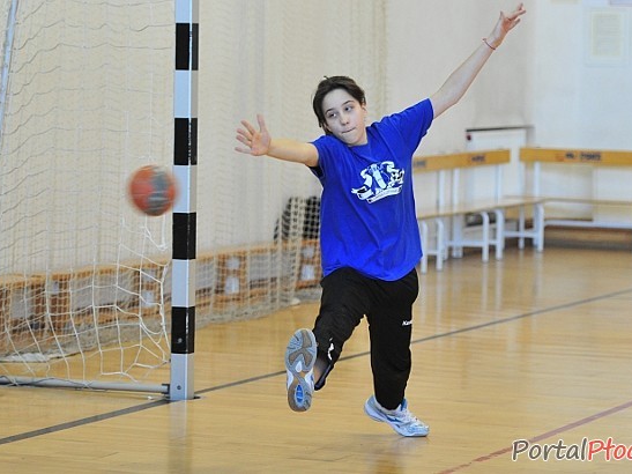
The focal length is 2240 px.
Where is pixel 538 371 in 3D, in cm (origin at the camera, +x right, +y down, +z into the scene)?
(112, 68, 1124)

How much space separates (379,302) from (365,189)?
1.39ft

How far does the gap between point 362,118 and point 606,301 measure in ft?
28.0

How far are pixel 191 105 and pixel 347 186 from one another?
75.8 inches

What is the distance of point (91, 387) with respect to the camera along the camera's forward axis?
405 inches

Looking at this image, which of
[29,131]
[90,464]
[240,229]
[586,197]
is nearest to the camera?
[90,464]

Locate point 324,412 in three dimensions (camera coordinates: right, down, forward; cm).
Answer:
(3, 74, 941)

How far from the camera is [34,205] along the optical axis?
1219cm

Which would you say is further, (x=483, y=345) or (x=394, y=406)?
(x=483, y=345)

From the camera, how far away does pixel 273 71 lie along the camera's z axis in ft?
50.0

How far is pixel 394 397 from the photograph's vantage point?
8.38 m

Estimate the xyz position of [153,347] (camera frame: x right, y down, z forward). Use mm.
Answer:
(-911, 617, 12527)

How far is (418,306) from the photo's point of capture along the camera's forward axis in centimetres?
1555

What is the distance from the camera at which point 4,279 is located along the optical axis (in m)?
11.6

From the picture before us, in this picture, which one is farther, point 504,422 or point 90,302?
point 90,302

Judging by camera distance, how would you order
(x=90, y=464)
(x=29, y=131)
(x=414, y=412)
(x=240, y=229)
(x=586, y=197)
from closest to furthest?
(x=90, y=464)
(x=414, y=412)
(x=29, y=131)
(x=240, y=229)
(x=586, y=197)

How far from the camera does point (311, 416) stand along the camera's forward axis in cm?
924

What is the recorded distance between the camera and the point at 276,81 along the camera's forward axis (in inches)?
602

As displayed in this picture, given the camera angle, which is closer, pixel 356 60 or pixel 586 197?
pixel 356 60

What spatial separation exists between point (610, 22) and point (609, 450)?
15.6 m

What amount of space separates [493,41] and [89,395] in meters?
2.86

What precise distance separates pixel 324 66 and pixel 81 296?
437cm

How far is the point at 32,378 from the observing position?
34.5 feet
